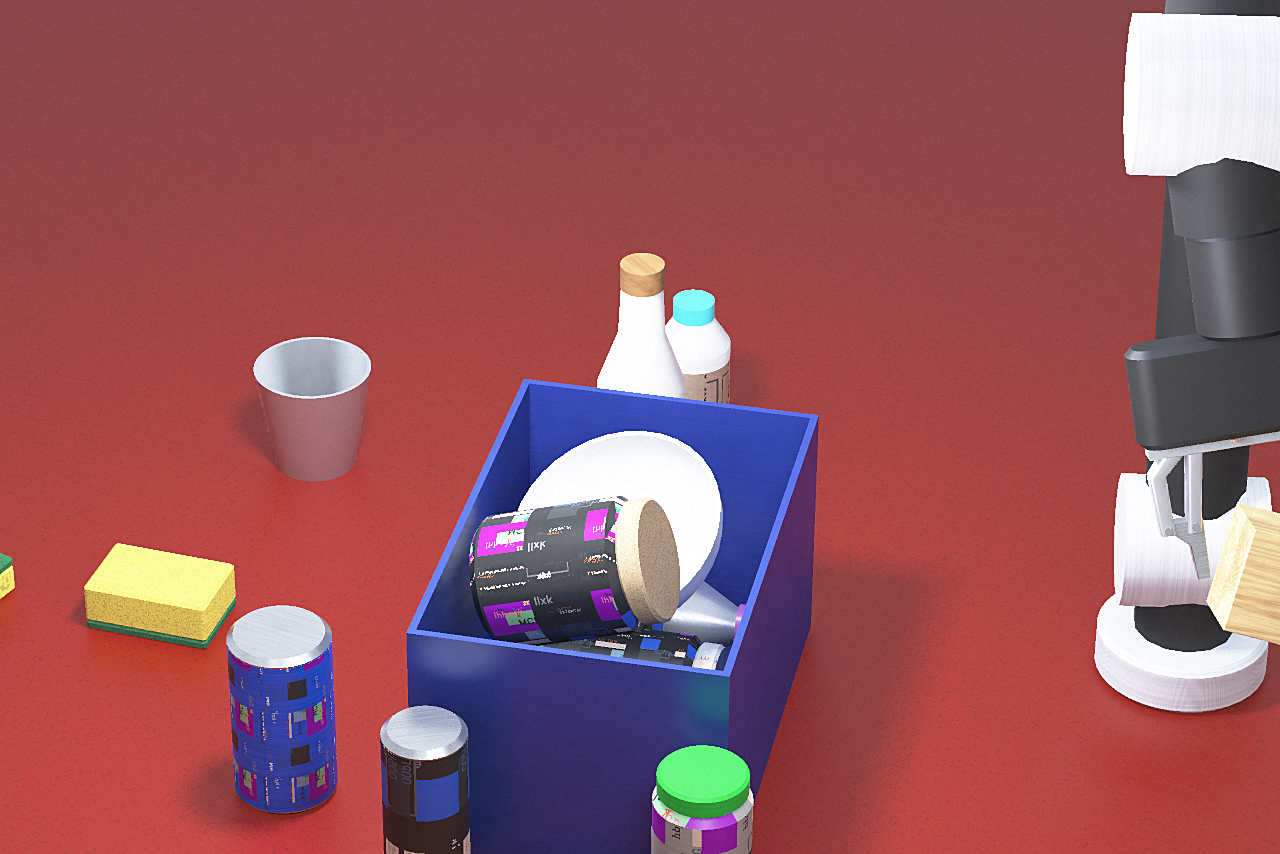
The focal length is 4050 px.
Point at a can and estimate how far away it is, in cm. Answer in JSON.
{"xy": [282, 709], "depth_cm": 252.7}
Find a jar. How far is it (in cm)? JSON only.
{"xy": [575, 571], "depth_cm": 248.3}
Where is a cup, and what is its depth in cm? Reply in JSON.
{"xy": [313, 404], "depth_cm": 285.4}
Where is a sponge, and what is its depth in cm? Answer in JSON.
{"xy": [160, 596], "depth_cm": 272.0}
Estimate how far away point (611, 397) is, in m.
2.688
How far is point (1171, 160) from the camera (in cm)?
213.1
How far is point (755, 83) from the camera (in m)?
3.425
